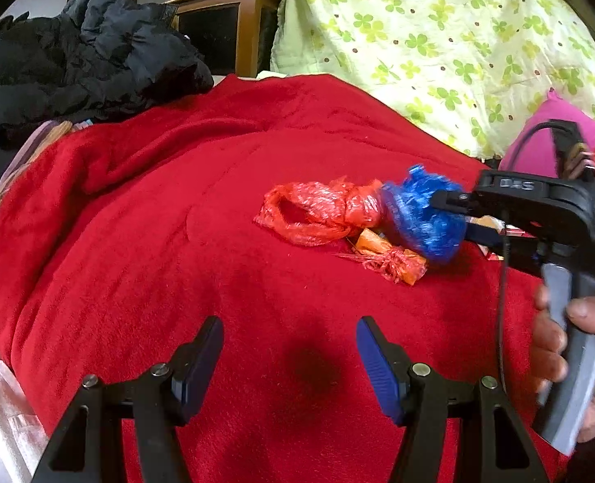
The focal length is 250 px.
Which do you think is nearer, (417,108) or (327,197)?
(327,197)

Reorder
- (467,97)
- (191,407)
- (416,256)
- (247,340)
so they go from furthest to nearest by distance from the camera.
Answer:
(467,97), (416,256), (247,340), (191,407)

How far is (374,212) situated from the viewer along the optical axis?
215mm

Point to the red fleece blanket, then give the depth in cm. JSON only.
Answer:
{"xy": [166, 220], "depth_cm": 22.9}

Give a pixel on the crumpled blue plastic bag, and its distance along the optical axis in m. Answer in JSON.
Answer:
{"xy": [424, 212], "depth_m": 0.201}

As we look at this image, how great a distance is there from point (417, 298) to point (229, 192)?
22.2cm

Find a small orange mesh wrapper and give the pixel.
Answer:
(391, 261)

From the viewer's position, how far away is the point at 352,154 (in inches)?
15.59

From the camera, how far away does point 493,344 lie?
0.163 m

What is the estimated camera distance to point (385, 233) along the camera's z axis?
23.1 centimetres

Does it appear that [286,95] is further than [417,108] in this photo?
No

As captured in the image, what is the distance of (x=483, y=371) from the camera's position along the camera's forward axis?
0.476 feet

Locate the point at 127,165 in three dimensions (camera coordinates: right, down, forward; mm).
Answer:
(-237, -111, 284)

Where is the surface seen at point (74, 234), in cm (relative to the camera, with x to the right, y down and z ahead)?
(-25.8, -1.3, 20.8)

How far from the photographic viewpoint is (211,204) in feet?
0.833

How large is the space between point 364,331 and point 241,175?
0.254m

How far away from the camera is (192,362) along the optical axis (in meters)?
0.075

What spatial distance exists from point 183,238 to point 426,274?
230 mm

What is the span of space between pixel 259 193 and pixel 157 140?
8.04 inches

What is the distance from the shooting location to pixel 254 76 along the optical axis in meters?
0.753

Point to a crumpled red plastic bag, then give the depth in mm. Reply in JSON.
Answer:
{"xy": [322, 212], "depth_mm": 215}
